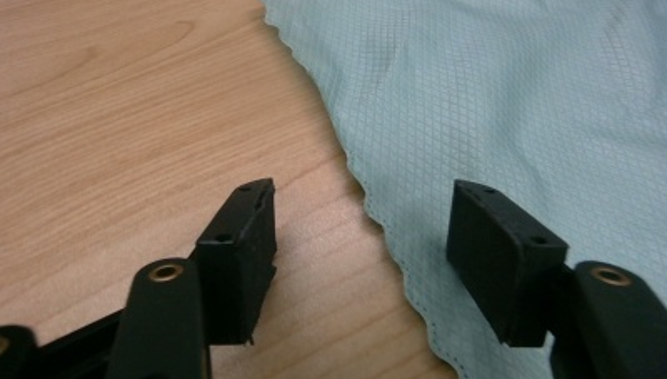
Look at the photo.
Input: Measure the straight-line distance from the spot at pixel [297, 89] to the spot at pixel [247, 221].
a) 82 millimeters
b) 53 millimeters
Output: a
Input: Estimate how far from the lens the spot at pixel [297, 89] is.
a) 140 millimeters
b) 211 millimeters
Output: a
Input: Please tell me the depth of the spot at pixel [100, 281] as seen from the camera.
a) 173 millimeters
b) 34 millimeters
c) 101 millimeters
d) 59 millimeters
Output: c
